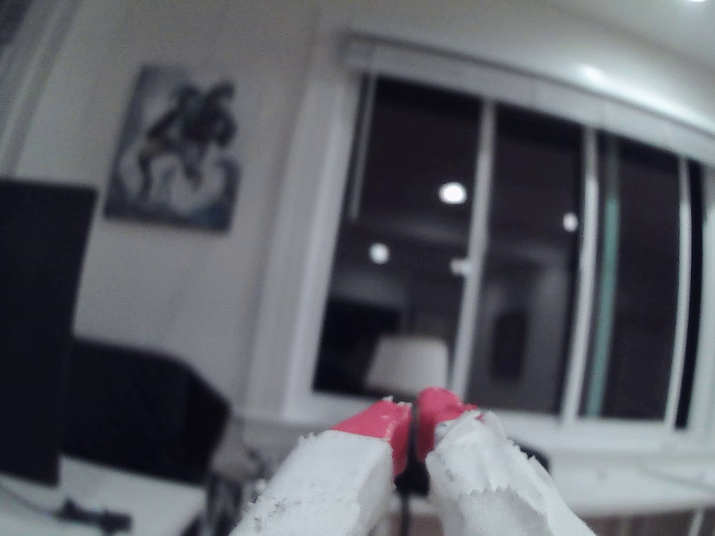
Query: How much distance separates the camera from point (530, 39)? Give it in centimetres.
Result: About 223 centimetres.
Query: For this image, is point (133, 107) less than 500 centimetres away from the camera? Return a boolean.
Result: True
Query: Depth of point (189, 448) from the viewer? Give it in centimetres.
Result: About 169 centimetres.
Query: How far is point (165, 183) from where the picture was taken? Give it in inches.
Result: About 79 inches.
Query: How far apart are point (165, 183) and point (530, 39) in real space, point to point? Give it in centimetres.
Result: About 152 centimetres.
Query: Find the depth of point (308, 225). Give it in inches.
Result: About 80 inches.
